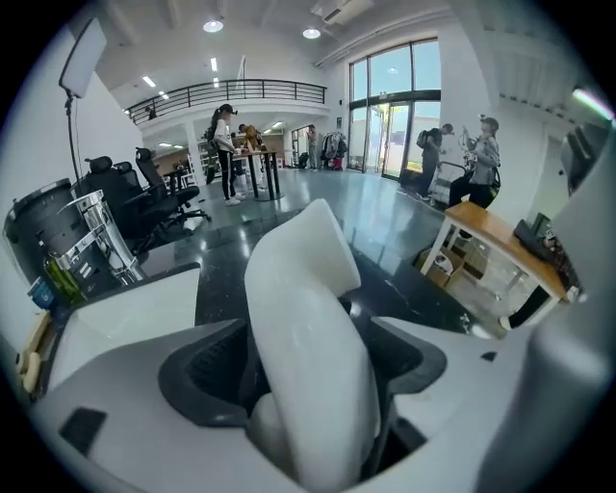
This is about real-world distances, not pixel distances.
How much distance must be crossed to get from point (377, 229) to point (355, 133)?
17.515 ft

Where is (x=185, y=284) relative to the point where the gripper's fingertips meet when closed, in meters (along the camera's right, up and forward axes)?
(-0.208, -0.005, 0.078)

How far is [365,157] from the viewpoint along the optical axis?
478.4cm

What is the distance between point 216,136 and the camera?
4.992ft

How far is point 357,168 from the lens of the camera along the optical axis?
532.6cm

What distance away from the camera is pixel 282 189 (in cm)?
300.1

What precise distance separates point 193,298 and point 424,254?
155.9 cm

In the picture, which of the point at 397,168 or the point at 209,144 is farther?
the point at 397,168

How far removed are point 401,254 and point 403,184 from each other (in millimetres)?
3561

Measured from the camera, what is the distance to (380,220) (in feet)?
5.78

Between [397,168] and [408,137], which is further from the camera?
[397,168]

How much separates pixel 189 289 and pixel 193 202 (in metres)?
3.52

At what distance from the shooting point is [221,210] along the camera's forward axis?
210.2 cm

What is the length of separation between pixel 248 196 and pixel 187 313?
9.355ft

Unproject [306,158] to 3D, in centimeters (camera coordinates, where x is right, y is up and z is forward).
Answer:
(-15.1, 370.6, 544.9)

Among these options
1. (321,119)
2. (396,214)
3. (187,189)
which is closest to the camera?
(187,189)

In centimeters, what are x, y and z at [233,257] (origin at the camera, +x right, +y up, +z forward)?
(-13.4, -1.7, 23.6)

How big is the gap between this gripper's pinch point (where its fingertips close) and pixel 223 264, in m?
0.19

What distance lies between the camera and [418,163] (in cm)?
329.4

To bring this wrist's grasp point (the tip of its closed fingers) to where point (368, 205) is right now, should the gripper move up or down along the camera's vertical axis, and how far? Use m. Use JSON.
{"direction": "up", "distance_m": 0.738}

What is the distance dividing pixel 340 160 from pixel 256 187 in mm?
4321

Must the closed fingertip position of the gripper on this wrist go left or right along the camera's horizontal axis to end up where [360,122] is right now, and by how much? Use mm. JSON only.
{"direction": "right", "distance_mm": 1855}

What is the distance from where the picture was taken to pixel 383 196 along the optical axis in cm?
263.9

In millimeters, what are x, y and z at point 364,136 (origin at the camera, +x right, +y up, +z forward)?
(1998, 4143, 4425)

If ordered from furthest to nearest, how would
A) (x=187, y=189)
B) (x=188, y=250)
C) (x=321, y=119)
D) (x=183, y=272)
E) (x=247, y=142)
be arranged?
(x=321, y=119) → (x=247, y=142) → (x=187, y=189) → (x=188, y=250) → (x=183, y=272)

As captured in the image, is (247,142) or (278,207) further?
(247,142)

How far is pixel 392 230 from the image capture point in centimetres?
153.1
